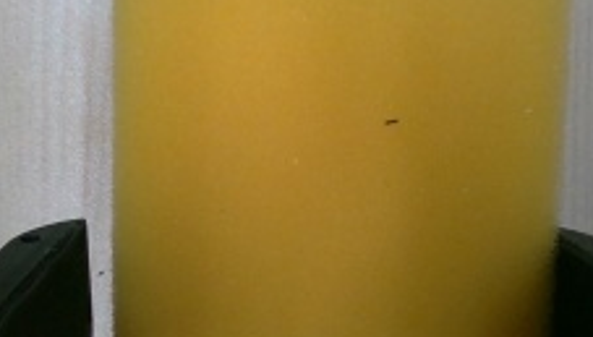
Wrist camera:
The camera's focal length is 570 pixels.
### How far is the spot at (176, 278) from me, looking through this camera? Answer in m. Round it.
roughly 0.09 m

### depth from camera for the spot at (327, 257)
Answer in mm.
roughly 88 mm

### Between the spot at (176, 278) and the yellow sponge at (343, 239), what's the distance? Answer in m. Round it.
roughly 0.03 m

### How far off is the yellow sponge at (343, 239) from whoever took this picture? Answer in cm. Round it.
roughly 9 cm

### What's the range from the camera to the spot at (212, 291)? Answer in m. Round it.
roughly 0.09 m

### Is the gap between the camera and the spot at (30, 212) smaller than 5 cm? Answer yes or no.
no

